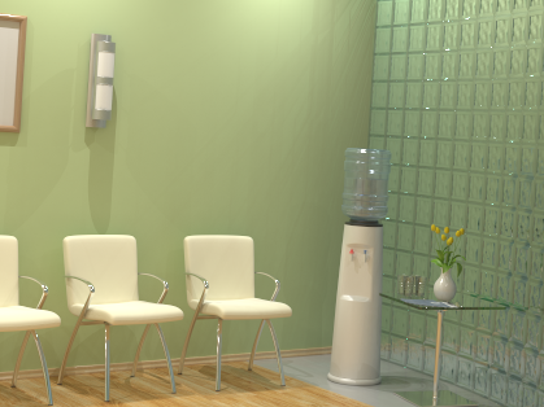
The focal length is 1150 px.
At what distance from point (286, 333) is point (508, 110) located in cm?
233

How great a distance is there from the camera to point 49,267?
7.17m

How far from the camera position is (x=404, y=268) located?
26.4ft

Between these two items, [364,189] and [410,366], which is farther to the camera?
[410,366]

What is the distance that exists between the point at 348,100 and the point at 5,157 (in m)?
2.58

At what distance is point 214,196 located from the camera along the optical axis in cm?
777

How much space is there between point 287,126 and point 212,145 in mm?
621

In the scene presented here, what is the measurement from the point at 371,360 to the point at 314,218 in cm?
127

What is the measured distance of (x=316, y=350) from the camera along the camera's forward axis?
833 centimetres

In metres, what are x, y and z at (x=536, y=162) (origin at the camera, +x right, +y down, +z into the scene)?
(1.55, -0.24, 6.67)

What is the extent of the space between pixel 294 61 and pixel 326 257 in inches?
56.5

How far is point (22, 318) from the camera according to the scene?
635 cm

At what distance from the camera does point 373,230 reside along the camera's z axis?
7367mm

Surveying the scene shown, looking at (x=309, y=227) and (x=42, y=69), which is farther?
(x=309, y=227)

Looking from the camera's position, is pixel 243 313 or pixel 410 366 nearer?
pixel 243 313

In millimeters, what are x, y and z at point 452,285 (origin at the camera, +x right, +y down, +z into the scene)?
(1097, 500, 6979)

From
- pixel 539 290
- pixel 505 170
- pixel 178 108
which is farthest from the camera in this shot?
pixel 178 108

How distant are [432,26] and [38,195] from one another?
286 centimetres

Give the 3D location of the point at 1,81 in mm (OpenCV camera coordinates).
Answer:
(-1590, -728, 6895)

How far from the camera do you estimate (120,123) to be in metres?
7.34

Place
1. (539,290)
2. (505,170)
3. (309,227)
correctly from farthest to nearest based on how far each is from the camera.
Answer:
(309,227)
(505,170)
(539,290)

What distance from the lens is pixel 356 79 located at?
8350 mm

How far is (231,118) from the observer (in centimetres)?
779
